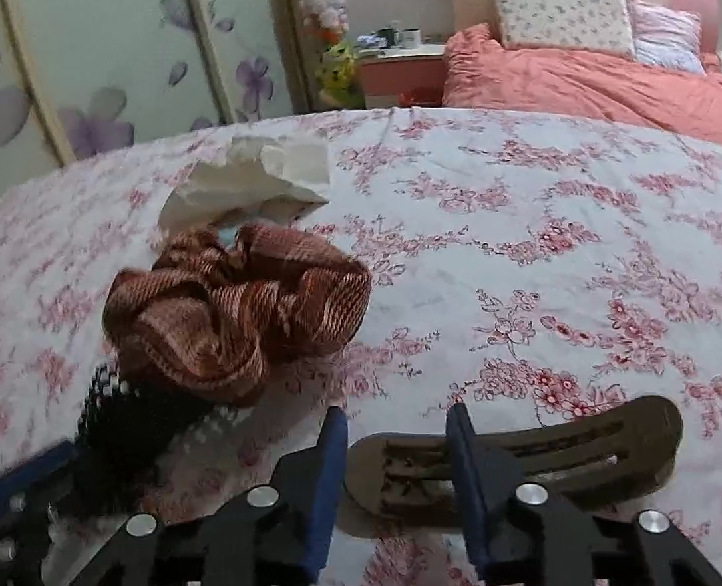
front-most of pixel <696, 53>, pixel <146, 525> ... pixel <146, 525>
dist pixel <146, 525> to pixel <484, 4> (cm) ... 223.7
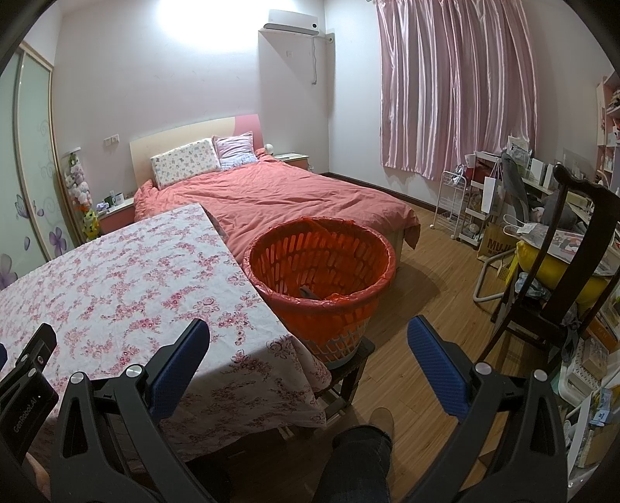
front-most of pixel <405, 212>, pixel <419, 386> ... pixel <419, 386>
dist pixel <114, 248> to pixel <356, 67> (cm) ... 321.8
